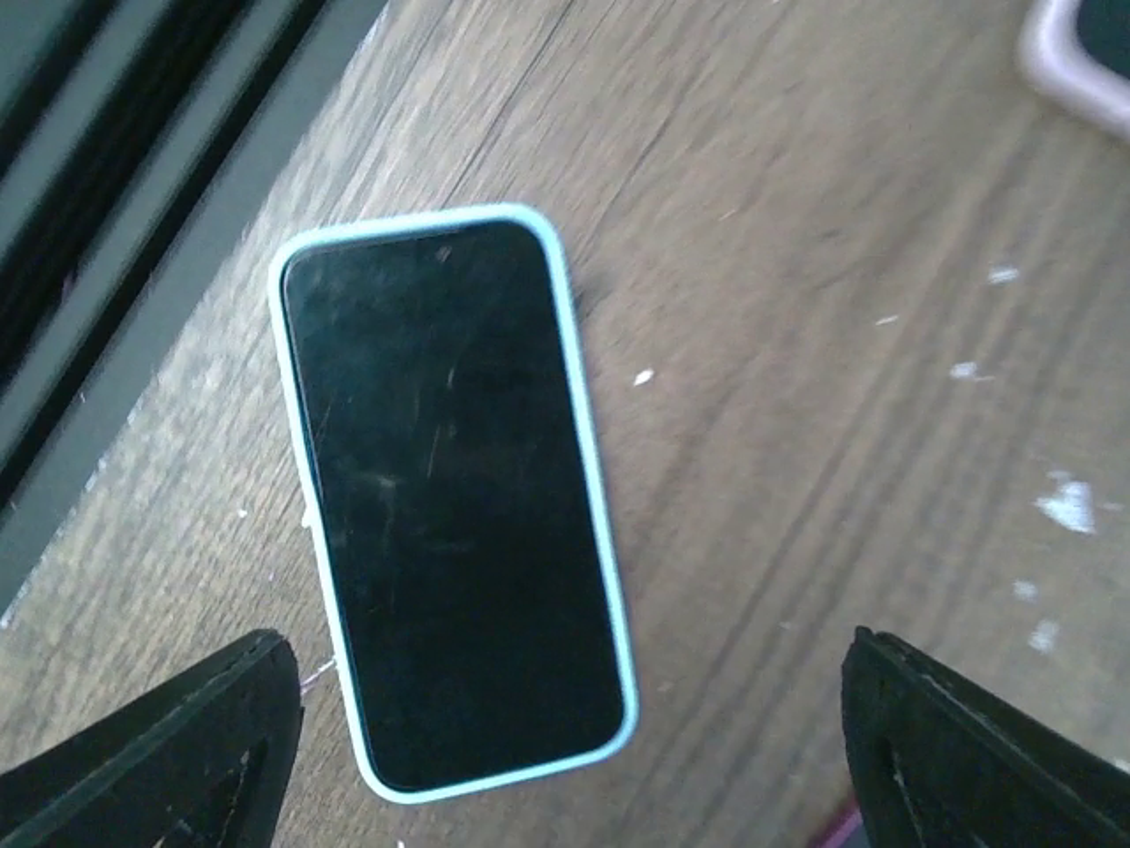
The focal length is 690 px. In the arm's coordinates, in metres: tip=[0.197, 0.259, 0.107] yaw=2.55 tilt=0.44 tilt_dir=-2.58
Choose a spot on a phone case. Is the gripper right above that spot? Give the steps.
Phone case: at (433, 221)
Spot straight below the gripper: (509, 538)
Gap right in the picture ≈ -0.019 m
Gap up in the picture ≈ 0.084 m
Picture right, in the arm's axes = (cos(yaw), sin(yaw)) = (cos(2.55), sin(2.55)) = (-0.830, 0.558)
Picture up, in the arm's axes = (-sin(yaw), cos(yaw)) = (-0.558, -0.830)
Move = gap right × picture right + gap up × picture up = -0.019 × (-0.830, 0.558) + 0.084 × (-0.558, -0.830) = (-0.031, -0.080) m
Goal = tip + move = (0.197, 0.259) + (-0.031, -0.080) = (0.166, 0.179) m
Length of the move = √((-0.031)² + (-0.080)²) = 0.086 m
Lined up (within 0.02 m)? 0.086 ≥ 0.02, so no
